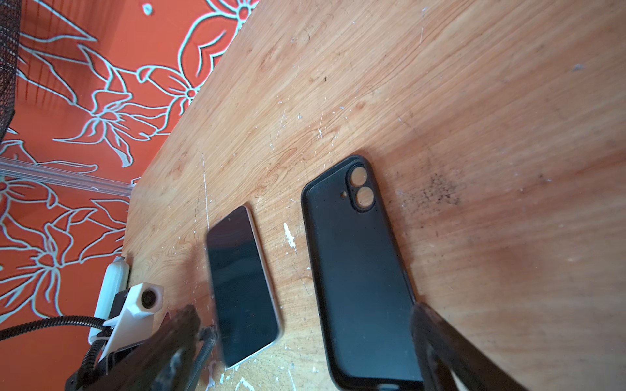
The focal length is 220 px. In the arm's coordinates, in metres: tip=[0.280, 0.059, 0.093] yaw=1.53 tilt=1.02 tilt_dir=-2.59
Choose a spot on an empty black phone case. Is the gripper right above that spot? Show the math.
Empty black phone case: at (359, 277)
Going straight down, the gripper lands at: (382, 300)
Gap right in the image ≈ -0.017 m
Gap up in the image ≈ 0.013 m
Image right, in the arm's axes = (cos(yaw), sin(yaw)) = (cos(1.53), sin(1.53)) = (0.041, 0.999)
Image up, in the arm's axes = (-sin(yaw), cos(yaw)) = (-0.999, 0.041)
Move = gap right × image right + gap up × image up = -0.017 × (0.041, 0.999) + 0.013 × (-0.999, 0.041) = (-0.014, -0.016) m
Target = tip + move = (0.280, 0.059) + (-0.014, -0.016) = (0.266, 0.043) m
Distance to move = √((-0.014)² + (-0.016)²) = 0.021 m
Lined up (within 0.02 m)? 0.021 ≥ 0.02, so no
